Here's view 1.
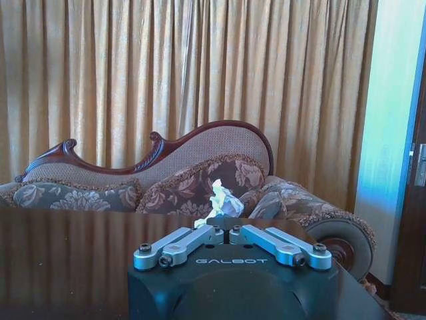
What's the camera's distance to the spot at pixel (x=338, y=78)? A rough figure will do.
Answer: 2.3 metres
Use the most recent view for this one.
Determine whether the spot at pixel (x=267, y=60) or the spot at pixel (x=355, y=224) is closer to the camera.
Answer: the spot at pixel (x=355, y=224)
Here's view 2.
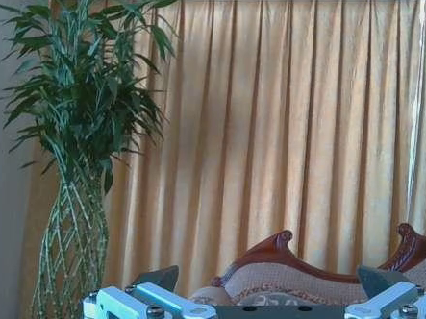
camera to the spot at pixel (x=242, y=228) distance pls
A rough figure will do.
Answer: 2.4 metres
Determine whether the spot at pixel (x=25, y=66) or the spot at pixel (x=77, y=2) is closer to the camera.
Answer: the spot at pixel (x=25, y=66)
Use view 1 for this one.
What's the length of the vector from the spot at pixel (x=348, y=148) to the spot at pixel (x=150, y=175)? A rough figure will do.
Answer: 1.8 metres
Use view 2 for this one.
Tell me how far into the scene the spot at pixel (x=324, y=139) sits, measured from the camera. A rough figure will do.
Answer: 2.3 metres
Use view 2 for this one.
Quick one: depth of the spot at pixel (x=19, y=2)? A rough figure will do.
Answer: 2.6 metres
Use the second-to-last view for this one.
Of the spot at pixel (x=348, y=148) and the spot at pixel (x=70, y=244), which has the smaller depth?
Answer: the spot at pixel (x=70, y=244)
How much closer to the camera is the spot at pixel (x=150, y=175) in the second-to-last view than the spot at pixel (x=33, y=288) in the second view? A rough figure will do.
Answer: 0.9 metres
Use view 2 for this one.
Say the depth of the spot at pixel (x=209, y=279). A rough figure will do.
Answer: 2.4 metres
